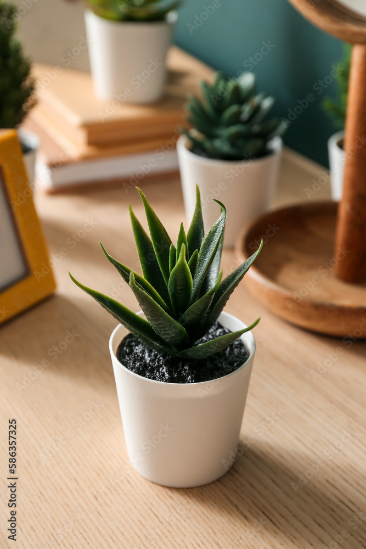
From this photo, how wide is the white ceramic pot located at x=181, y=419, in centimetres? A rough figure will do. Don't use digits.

Eight centimetres

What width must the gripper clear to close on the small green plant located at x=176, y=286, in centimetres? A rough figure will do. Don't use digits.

Eight centimetres

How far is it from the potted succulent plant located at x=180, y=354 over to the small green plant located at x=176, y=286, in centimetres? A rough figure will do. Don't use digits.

Three centimetres

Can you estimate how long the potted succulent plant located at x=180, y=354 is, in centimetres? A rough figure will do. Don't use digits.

Fourteen centimetres

